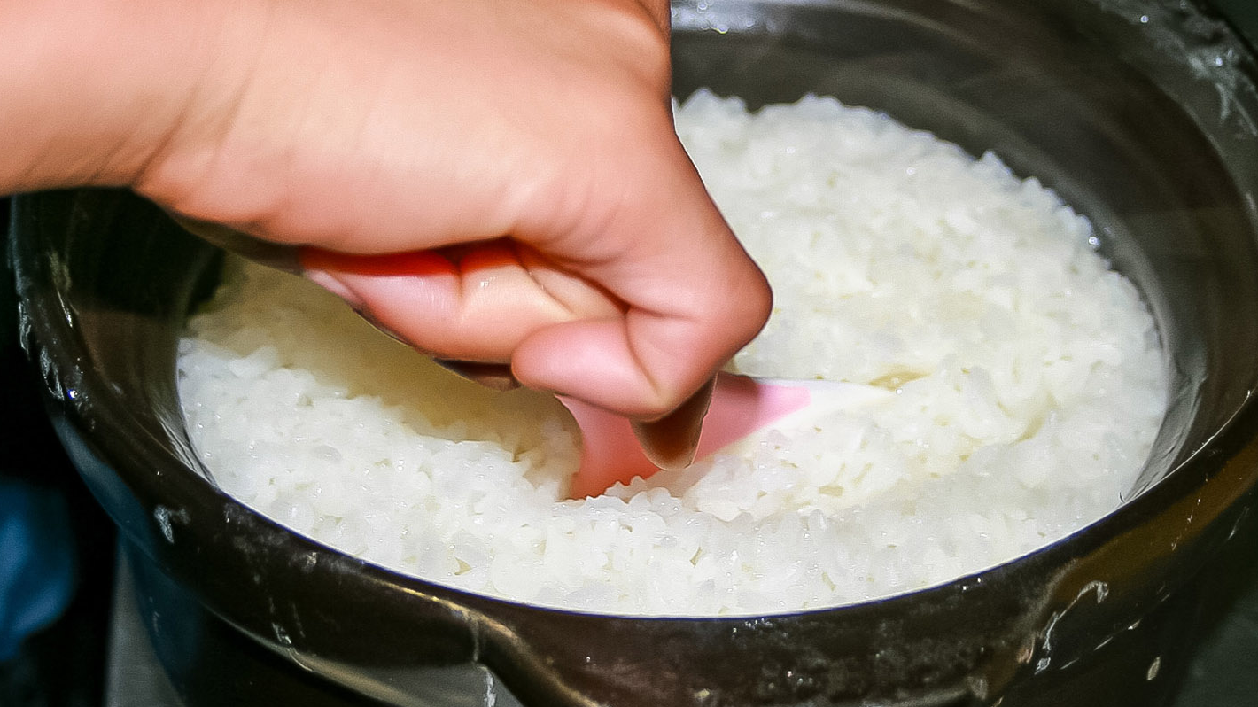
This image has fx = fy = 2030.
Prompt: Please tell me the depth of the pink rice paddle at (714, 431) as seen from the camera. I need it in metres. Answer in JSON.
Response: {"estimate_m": 0.398}

